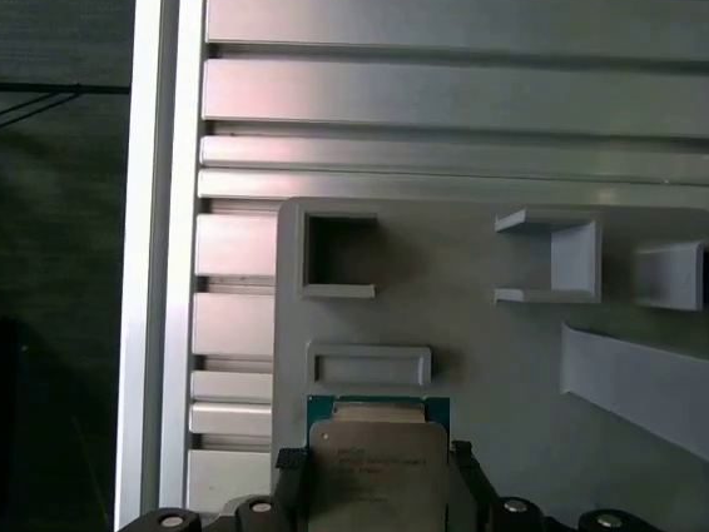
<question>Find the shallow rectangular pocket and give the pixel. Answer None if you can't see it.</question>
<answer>368,366</answer>
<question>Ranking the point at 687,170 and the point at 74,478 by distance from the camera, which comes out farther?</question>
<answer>point at 74,478</answer>
